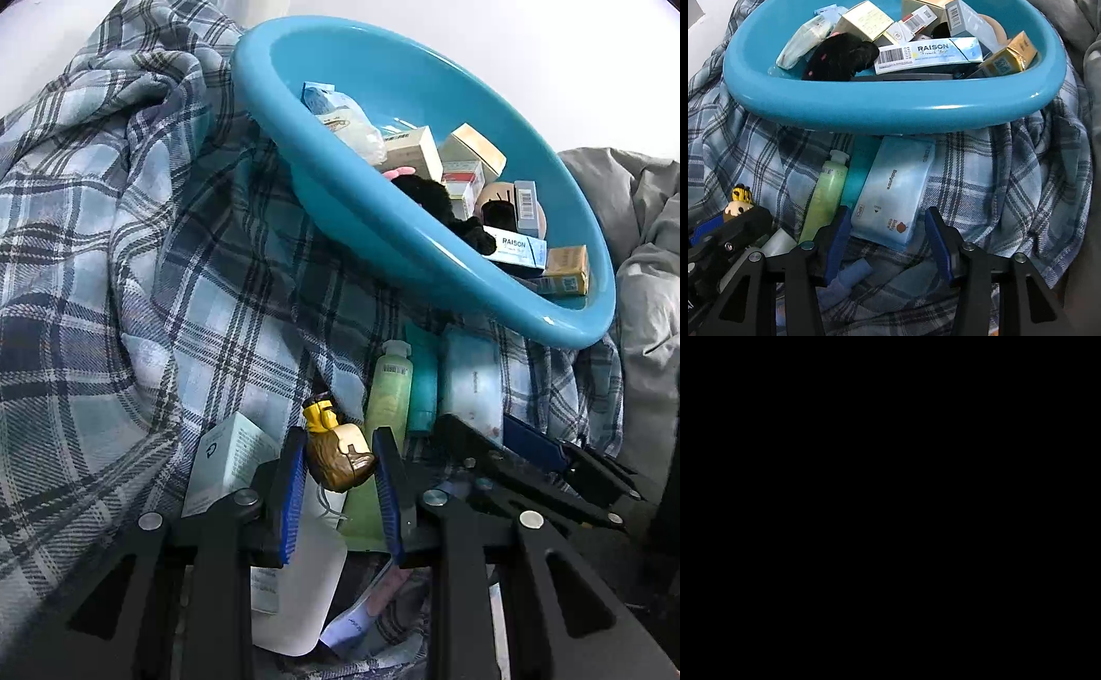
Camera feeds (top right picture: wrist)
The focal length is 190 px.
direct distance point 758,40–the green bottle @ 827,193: 171 mm
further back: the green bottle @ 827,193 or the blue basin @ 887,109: the green bottle
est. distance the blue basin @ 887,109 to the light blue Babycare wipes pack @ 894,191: 68 mm
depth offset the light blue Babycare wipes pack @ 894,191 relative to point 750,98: 56 mm
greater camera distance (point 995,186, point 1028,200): point 995,186
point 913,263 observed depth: 115 mm
